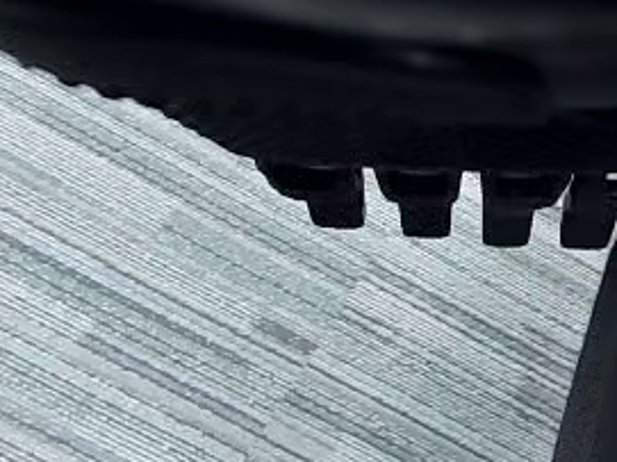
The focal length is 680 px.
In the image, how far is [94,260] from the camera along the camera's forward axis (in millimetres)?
559

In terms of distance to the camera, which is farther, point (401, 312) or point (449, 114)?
point (401, 312)

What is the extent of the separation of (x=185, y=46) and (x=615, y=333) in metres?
0.05

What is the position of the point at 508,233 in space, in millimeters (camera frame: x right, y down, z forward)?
(41, 0, 137)

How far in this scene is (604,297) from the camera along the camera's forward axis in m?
0.08

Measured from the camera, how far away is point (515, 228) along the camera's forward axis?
0.438 feet

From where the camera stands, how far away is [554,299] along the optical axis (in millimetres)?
545

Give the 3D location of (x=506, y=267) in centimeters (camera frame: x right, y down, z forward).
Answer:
(16.5, 2.8, 55.7)

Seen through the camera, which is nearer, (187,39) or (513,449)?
(187,39)

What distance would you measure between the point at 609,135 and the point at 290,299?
0.50 metres

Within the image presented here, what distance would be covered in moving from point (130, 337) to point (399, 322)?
196 millimetres

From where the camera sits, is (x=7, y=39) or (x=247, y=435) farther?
(x=247, y=435)

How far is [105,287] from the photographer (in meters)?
0.55

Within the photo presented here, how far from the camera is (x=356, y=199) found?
137mm

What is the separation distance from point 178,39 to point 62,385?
0.51m

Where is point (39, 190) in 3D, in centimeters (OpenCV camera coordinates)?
(-19.2, -2.7, 58.0)

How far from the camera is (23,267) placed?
55.7cm

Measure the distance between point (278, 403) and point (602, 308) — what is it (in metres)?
0.46

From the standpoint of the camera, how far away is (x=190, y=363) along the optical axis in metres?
0.53

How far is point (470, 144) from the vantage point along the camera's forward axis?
69 millimetres

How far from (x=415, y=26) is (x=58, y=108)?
0.60 metres
